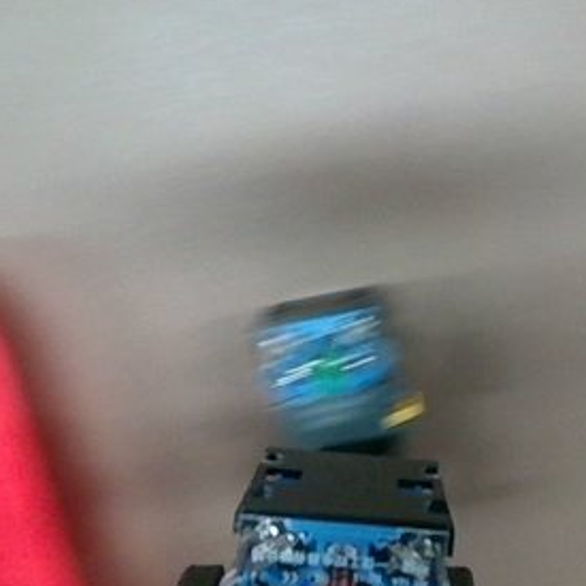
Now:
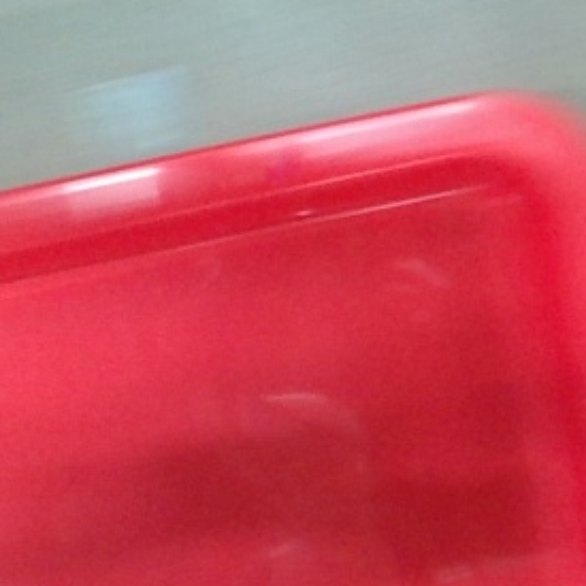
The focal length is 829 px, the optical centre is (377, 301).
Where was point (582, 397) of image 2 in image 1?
[4, 512]
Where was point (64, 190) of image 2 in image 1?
out of view
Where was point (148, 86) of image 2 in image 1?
out of view
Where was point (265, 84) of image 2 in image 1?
out of view
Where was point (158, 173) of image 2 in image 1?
out of view
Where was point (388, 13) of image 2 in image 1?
out of view
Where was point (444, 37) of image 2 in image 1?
out of view
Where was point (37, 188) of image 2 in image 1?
out of view
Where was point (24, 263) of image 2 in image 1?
out of view
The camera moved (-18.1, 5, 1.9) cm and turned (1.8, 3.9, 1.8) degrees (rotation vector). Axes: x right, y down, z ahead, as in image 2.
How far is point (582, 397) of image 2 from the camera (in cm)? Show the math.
In image 1: (4, 512)
Lens distortion: small
Without the rotation = (4, 512) rotated by (-1.8, -3.9, -1.8) degrees = (-62, 561)
Disparity in x = -62 - 582 = -644 px
Pixels from centre = -62 - 377 = -439 px
Depth = (focal length * move right - pixels from centre * move ahead) / disparity = (829 * (-18.1) - (-439) * 1.9) / (-644) = (-15004.9 - (-834.1)) / (-644) = -14170.8 / (-644) = 22.0 cm
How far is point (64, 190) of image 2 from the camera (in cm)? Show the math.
In image 1: out of view, so can't triangulate
Estimated depth: about 19.1 cm
